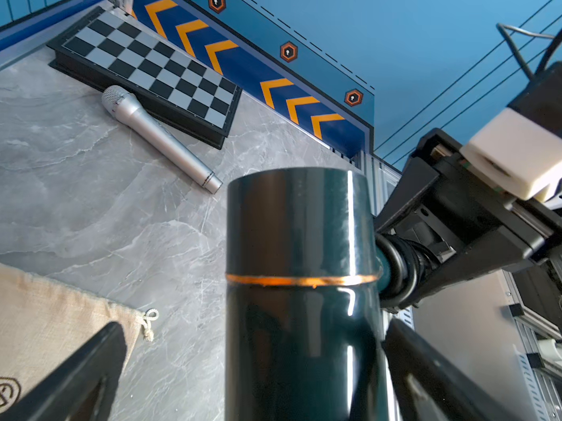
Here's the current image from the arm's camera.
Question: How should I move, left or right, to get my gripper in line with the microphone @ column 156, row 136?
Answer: Left.

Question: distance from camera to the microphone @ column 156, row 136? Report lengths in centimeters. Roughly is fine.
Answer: ~44 centimeters.

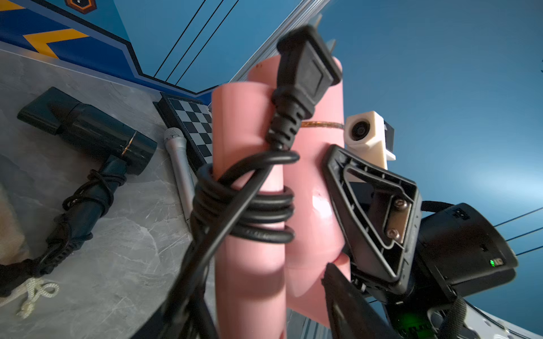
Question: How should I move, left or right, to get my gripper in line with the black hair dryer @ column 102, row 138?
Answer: Left.

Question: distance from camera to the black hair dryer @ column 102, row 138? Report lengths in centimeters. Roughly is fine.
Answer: ~29 centimeters.

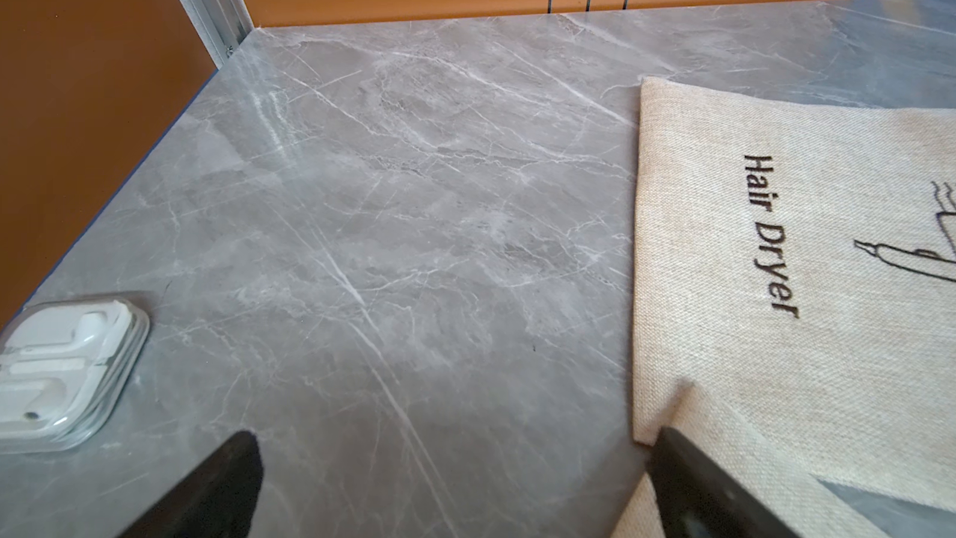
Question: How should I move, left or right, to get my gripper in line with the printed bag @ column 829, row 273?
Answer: Right.

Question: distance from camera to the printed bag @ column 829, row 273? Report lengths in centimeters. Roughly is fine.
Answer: ~18 centimeters.

